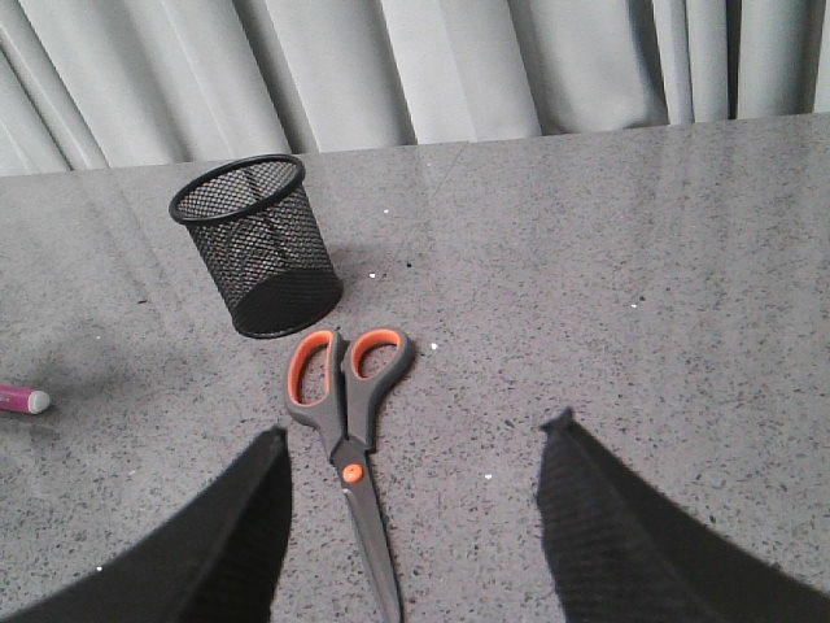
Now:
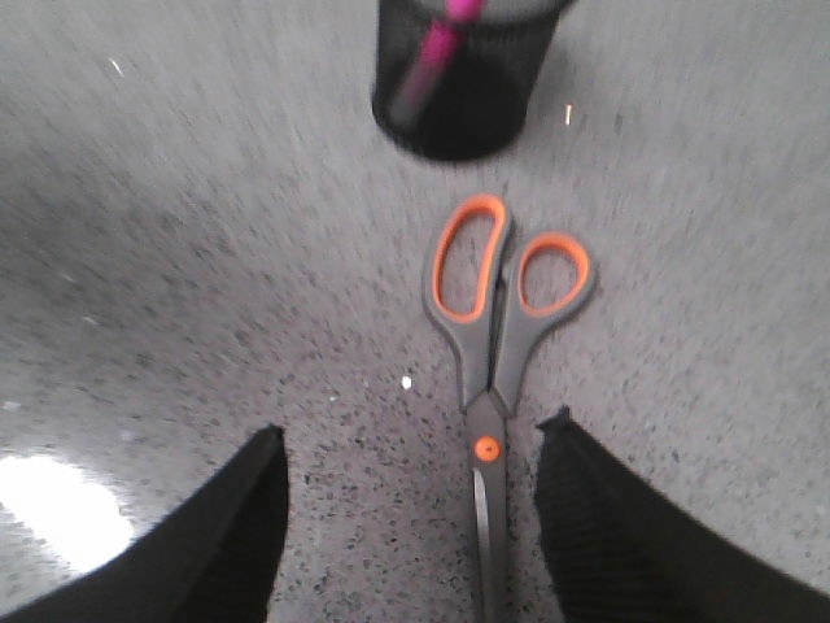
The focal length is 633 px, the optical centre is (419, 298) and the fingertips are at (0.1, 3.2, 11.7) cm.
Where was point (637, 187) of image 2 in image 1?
[431, 291]
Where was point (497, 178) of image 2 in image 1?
[331, 326]
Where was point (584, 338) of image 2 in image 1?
[417, 384]
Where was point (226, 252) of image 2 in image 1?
[139, 447]
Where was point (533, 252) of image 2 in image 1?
[361, 348]
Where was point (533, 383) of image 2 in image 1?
[385, 425]
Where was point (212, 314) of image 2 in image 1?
[130, 487]
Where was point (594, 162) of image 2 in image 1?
[398, 292]
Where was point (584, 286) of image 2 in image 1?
[399, 349]
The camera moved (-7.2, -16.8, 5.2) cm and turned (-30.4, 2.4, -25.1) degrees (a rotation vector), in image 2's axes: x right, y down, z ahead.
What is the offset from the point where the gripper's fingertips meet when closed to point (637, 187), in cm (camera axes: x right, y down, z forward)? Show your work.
In image 1: (431, 291)
Lens distortion: small
Without the rotation = (431, 291) rotated by (30.4, -2.4, 25.1) degrees = (489, -69)
Disparity in y = -69 - 187 = -256 px
Pixels from centre = -69 - 298 = -367 px
Depth = (focal length * move down - pixels from centre * move ahead) / disparity = (633 * (-16.8) - (-367) * 5.2) / (-256) = (-10634.4 - (-1908.4)) / (-256) = -8726 / (-256) = 34.1 cm
Right of the camera = (x - centre x) * depth / focal length = (637 - 419) * 34.1 / 633 = 11.7 cm
Down from the camera = (y - centre y) * depth / focal length = (187 - 298) * 34.1 / 633 = -6.0 cm
Offset = (right, down, depth) - fingertips = (11.7, -6.0, 34.1) - (0.1, 3.2, 11.7) = (11.6, -9.2, 22.4) cm
Between the fingers? no
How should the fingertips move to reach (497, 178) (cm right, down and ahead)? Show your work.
In image 1: (331, 326)
Lens distortion: small
Without the rotation = (331, 326) rotated by (30.4, -2.4, 25.1) degrees = (367, -82)
Disparity in y = -82 - 178 = -260 px
Pixels from centre = -82 - 298 = -380 px
Depth = (focal length * move down - pixels from centre * move ahead) / disparity = (633 * (-16.8) - (-380) * 5.2) / (-260) = (-10634.4 - (-1976)) / (-260) = -8658.4 / (-260) = 33.3 cm
Right of the camera = (x - centre x) * depth / focal length = (497 - 419) * 33.3 / 633 = 4.1 cm
Down from the camera = (y - centre y) * depth / focal length = (178 - 298) * 33.3 / 633 = -6.3 cm
Offset = (right, down, depth) - fingertips = (4.1, -6.3, 33.3) - (0.1, 3.2, 11.7) = (4.0, -9.5, 21.6) cm
Between the fingers? no
